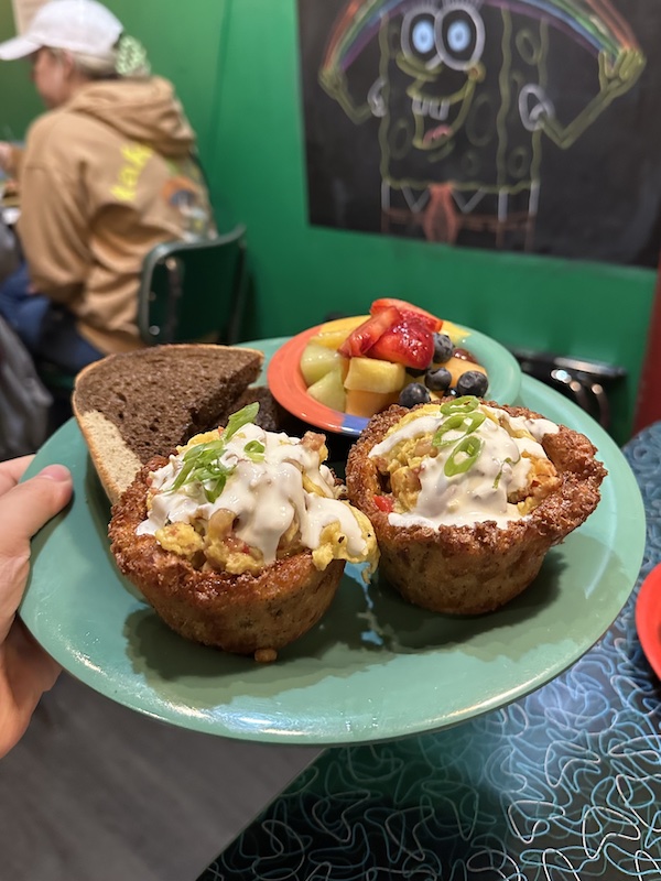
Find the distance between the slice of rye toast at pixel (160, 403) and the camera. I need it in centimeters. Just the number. 51
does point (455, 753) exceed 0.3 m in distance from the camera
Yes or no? Yes
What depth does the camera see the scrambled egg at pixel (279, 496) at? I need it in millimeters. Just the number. 363
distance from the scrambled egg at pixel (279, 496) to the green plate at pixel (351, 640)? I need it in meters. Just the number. 0.07
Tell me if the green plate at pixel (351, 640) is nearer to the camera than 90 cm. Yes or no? Yes
